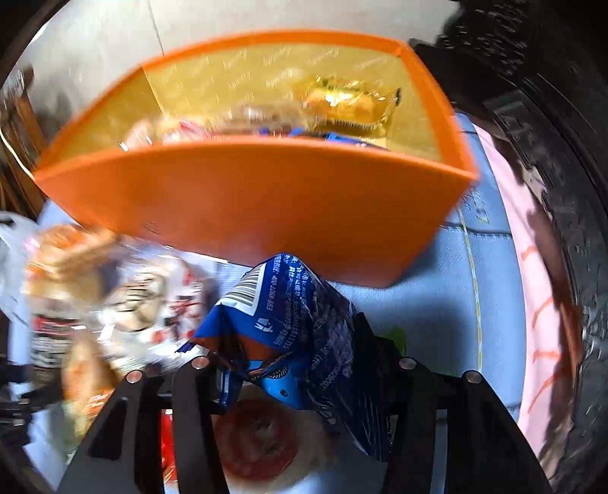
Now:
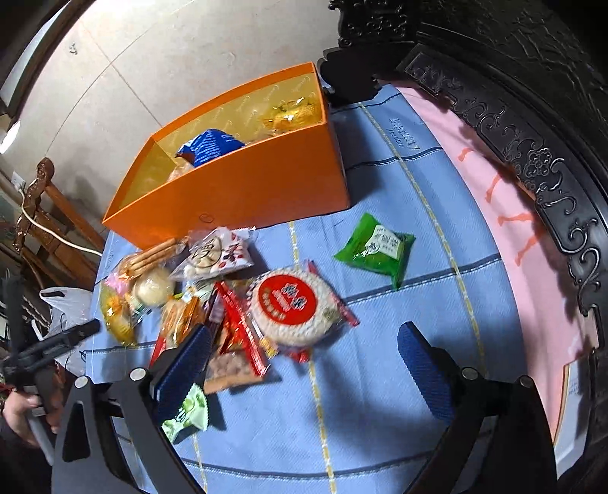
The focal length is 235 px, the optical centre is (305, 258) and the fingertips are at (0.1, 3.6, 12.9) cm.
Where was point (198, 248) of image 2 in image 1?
[128, 283]
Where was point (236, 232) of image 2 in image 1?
[195, 265]
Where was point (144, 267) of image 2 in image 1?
[62, 273]
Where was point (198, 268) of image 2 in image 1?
[121, 329]
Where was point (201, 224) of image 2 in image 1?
[148, 233]
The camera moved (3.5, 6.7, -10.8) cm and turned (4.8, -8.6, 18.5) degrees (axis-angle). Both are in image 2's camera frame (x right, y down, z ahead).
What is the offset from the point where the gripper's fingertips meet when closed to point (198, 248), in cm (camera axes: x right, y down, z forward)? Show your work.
In image 1: (128, 283)
Lens distortion: too large to triangulate
Depth by eye: about 23.1 cm
Right of the camera: about -11.4 cm
Down from the camera: about -1.0 cm
Offset = (right, down, depth) - fingertips = (-11.4, -1.0, 23.1) - (0.1, 3.6, 12.9) = (-11.5, -4.6, 10.2) cm
Would closing now pinch that exact spot? no
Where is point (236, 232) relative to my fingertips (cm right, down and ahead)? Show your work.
In image 1: (195, 265)
Lens distortion: small
Without the rotation = (195, 265) rotated by (-4.8, 8.6, -18.5) degrees = (244, 311)
Parallax in y = 311 - 232 = 79 px
Pixels from centre = 311 - 258 = 53 px
Depth = (focal length * move down - pixels from centre * move ahead) / parallax = (235 * 6.7 - 53 * (-10.8)) / 79 = (1574.5 - (-572.4)) / 79 = 2146.9 / 79 = 27.2 cm
Right of the camera: about -8.2 cm
Down from the camera: about -3.0 cm
Offset = (right, down, depth) - fingertips = (-8.2, -3.0, 27.2) - (0.1, 3.6, 12.9) = (-8.3, -6.6, 14.3) cm
Would closing now pinch that exact spot? no
